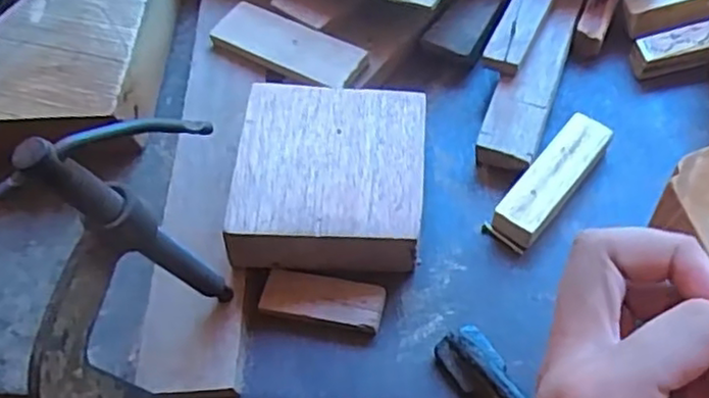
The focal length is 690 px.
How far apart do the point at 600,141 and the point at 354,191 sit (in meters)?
0.130

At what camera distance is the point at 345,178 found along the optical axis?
0.327 metres

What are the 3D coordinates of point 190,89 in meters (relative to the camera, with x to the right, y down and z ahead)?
(-0.095, -0.064, 0.409)

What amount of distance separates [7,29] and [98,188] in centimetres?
22.6

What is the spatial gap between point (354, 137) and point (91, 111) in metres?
0.136

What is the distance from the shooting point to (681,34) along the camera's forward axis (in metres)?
0.376

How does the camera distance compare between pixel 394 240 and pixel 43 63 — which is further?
pixel 43 63

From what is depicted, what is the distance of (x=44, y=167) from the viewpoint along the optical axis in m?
0.209

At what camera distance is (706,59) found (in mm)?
375

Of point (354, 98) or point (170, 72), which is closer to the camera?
point (354, 98)

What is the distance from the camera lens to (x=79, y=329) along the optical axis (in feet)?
0.776

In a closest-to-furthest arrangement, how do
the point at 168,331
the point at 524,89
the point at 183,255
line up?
the point at 183,255
the point at 168,331
the point at 524,89

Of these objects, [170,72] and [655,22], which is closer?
[655,22]

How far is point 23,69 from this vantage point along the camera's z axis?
1.250 ft

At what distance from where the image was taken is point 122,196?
0.242 meters

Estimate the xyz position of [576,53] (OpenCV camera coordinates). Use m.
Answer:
(0.128, -0.084, 0.394)

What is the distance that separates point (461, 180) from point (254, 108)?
11.3 cm

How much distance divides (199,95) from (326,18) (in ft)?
0.284

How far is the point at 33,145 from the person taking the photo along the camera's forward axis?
206 millimetres

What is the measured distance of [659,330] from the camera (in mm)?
206

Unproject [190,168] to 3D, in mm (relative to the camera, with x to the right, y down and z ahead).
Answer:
(-87, -16, 375)

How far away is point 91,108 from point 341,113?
0.128 metres

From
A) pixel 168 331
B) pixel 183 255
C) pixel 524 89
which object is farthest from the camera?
pixel 524 89
